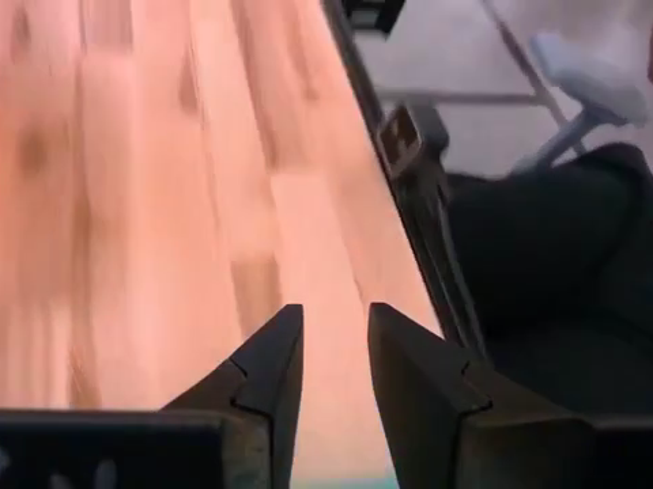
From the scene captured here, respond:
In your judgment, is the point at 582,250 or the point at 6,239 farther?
the point at 582,250

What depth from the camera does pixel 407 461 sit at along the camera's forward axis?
0.079 metres

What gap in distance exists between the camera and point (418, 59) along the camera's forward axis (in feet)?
5.890

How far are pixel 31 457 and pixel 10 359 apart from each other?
236 millimetres

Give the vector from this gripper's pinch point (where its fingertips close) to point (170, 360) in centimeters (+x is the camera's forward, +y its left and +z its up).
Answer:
(13.0, 9.0, -4.5)

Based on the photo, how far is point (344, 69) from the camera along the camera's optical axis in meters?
0.401

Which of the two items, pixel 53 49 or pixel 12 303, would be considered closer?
pixel 12 303

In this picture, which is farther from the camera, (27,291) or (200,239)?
(200,239)

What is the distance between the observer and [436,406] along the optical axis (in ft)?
0.219

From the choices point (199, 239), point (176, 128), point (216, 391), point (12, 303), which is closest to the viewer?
point (216, 391)

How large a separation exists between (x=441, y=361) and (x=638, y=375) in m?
0.532

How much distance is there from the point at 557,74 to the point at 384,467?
49.4 cm

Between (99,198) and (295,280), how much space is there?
137 mm

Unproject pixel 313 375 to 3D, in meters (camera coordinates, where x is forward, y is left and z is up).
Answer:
(0.259, 0.008, -0.077)

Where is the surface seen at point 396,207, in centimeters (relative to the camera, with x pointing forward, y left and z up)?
(33.9, -5.3, 2.8)

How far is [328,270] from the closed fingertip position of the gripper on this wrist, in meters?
0.185

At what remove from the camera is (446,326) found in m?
0.297

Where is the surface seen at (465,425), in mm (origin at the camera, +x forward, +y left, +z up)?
(58, -18, -24)

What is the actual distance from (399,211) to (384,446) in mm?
165

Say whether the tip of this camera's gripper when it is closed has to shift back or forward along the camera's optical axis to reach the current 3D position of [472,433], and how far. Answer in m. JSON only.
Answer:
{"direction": "back", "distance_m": 0.053}

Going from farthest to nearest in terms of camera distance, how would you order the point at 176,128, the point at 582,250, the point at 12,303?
the point at 582,250
the point at 176,128
the point at 12,303

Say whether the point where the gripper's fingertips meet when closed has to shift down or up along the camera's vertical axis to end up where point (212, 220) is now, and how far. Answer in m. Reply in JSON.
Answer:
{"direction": "up", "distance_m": 0.036}

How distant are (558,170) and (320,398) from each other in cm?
47.8

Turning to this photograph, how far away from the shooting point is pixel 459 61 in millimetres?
1860

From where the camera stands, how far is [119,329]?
0.240 m

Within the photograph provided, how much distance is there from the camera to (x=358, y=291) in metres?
0.294

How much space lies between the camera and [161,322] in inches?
9.77
